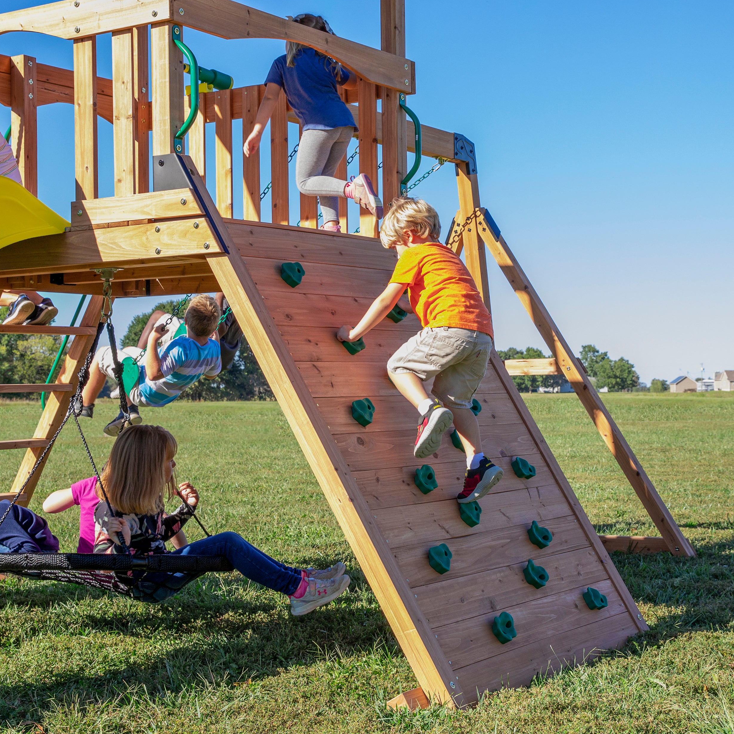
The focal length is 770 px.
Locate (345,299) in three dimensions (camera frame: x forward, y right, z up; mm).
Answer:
(4481, -128, 395)

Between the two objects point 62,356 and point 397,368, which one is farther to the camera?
point 62,356

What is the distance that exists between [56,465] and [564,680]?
10900 millimetres

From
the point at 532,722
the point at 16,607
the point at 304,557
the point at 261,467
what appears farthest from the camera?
the point at 261,467

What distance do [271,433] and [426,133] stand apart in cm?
1428

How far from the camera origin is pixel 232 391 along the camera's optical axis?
5504 cm

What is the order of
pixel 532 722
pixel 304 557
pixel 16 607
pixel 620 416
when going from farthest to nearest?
pixel 620 416 → pixel 304 557 → pixel 16 607 → pixel 532 722

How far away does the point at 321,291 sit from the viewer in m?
4.38

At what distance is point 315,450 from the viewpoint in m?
3.60

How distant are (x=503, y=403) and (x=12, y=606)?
3.47m

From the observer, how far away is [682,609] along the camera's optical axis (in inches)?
188

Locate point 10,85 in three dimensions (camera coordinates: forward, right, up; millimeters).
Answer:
(5119, -2374, 1875)

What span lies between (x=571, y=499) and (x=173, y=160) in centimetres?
303

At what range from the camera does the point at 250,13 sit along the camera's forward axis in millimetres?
4155

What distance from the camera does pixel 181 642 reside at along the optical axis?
4.35 metres

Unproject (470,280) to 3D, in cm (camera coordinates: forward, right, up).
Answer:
(425, 57, 48)

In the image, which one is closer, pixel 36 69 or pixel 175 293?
pixel 36 69

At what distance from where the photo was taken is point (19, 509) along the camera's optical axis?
4.12 metres

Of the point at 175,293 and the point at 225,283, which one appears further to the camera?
the point at 175,293

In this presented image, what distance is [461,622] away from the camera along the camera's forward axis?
360 centimetres

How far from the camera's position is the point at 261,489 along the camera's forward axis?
1022 cm

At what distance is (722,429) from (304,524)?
1611 cm

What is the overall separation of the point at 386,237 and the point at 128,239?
4.65 feet
